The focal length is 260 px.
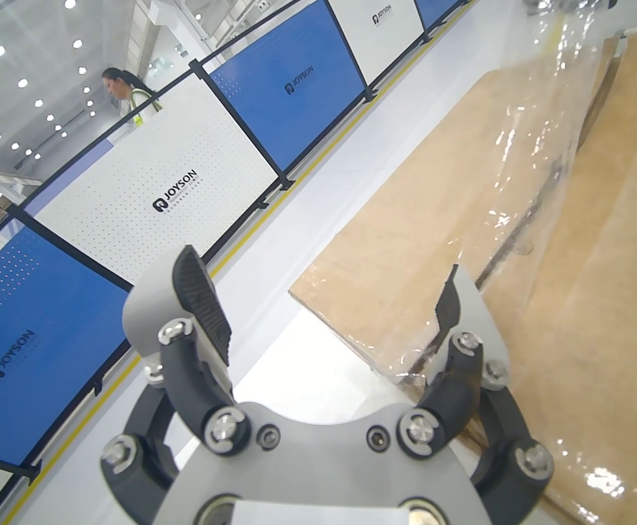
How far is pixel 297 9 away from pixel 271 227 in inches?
74.15

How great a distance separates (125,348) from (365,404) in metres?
2.231

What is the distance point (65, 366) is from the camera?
169.2 centimetres

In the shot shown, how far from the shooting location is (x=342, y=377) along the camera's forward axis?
0.314 m

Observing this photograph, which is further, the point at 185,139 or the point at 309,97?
the point at 309,97

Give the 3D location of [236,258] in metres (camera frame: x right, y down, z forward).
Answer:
(-0.632, -0.033, 2.024)

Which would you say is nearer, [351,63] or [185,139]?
[185,139]

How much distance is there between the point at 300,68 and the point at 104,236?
203.1 centimetres

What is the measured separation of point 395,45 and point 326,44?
3.184 ft

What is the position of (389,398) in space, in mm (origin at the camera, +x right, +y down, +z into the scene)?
(73, 140, 270)

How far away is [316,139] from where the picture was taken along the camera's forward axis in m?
2.450

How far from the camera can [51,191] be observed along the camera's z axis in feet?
4.907

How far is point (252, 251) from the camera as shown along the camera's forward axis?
194.9 cm

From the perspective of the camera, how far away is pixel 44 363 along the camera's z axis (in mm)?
1616

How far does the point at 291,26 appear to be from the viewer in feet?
6.716

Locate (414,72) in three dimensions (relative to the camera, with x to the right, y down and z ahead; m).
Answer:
(0.969, -1.937, 2.532)

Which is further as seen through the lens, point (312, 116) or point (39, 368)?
point (312, 116)

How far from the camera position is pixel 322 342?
35.9 centimetres

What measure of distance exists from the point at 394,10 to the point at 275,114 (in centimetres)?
188.7

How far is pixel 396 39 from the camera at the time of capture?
267.0 centimetres

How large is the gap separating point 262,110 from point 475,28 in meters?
2.443
